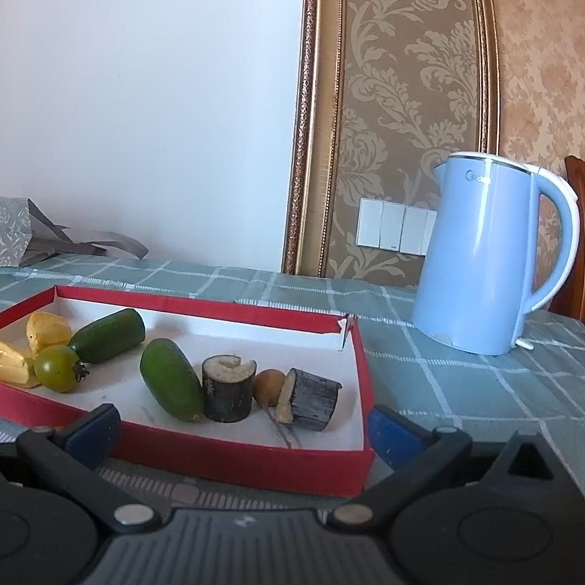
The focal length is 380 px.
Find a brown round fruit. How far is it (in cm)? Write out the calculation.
Location: (267, 386)
Opposite edges: (261, 406), (272, 369)
Span in pixels = √((272 − 261)² + (406 − 369)²) = 39 px
Actual span ≈ 2.7 cm
Depth = focal length × actual span ÷ span in pixels = 380 × 2.7 ÷ 39 = 26.3 cm
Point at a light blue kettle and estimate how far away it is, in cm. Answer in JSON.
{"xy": [474, 300], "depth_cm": 37.4}
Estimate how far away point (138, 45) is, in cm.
67.5
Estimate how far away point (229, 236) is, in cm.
79.7
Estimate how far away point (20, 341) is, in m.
0.316
